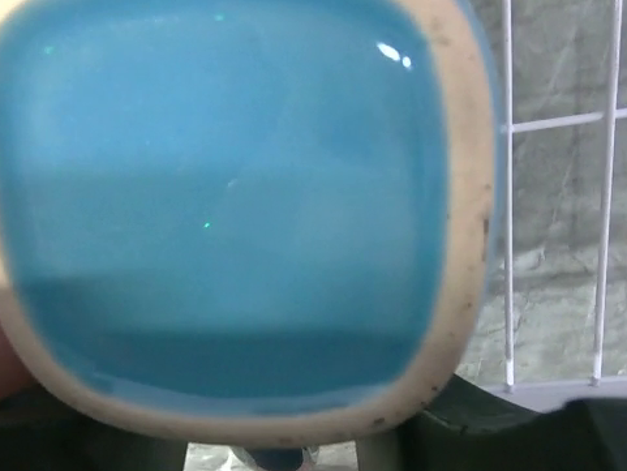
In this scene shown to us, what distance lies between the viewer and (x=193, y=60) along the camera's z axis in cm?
6.2

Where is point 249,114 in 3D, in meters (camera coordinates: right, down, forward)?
(-0.008, -0.015, 0.063)

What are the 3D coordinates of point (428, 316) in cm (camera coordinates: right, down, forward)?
(1.5, 1.1, 6.8)

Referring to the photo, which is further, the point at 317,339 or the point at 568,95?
the point at 568,95

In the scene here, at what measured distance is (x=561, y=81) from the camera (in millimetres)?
180

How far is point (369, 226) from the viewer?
66 mm

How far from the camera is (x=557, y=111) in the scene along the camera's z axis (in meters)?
0.183

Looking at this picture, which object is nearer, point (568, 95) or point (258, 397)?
point (258, 397)

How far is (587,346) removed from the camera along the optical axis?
208mm

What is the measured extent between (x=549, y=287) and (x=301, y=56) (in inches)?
6.83

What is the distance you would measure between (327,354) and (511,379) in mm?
172

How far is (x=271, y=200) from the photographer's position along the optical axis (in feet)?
0.215

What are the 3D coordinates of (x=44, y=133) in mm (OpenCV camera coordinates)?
(-35, -13, 65)

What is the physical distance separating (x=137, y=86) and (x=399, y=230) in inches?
1.48

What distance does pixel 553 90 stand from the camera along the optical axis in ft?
0.592

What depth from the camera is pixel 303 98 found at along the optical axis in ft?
0.205

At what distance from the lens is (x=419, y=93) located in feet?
0.204

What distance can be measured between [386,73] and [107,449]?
0.214 ft

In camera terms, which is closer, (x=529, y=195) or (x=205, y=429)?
(x=205, y=429)
